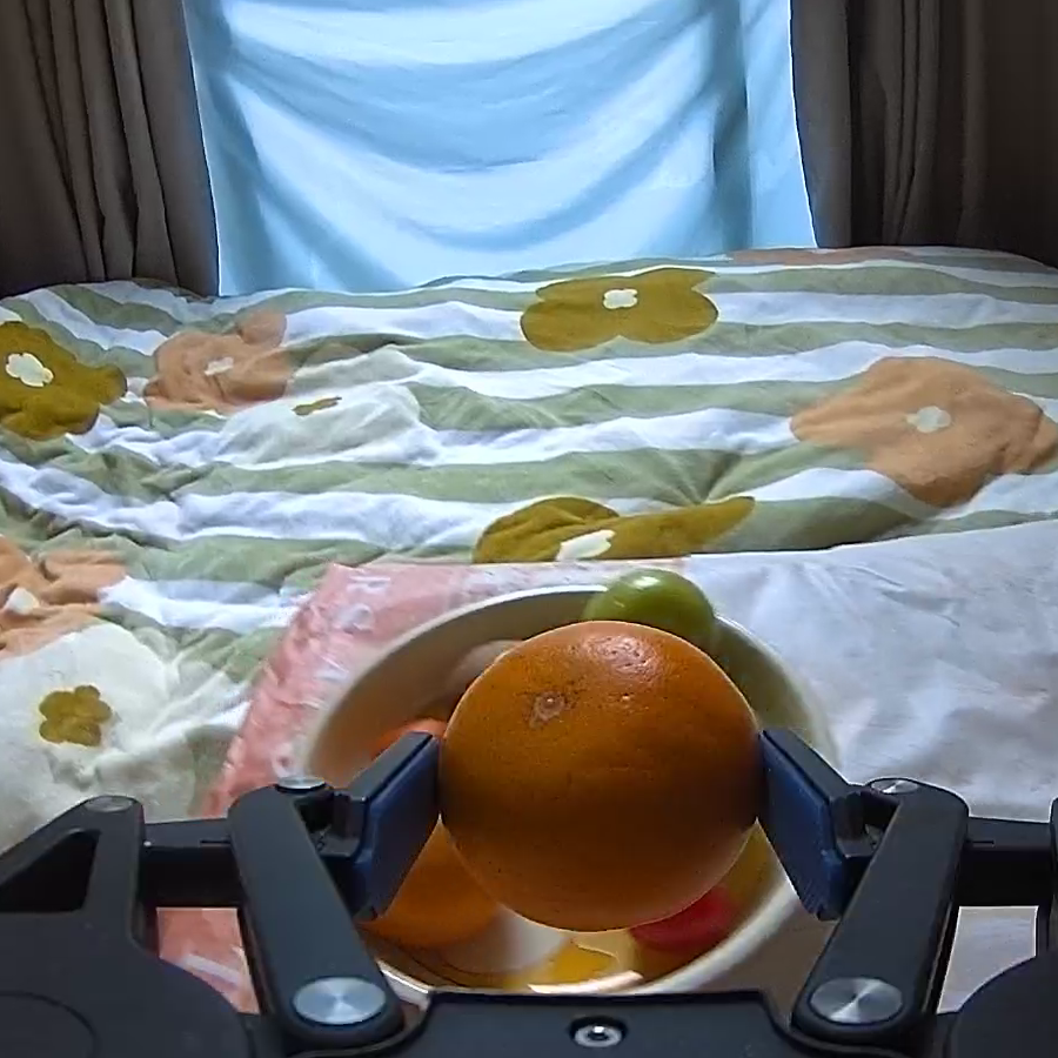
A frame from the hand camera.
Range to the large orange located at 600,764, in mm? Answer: 127 mm.
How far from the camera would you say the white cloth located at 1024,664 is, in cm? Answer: 35.3 cm.
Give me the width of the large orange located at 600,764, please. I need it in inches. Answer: 2.0 in.
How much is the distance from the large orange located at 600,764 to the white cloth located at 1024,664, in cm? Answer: 29.5 cm.
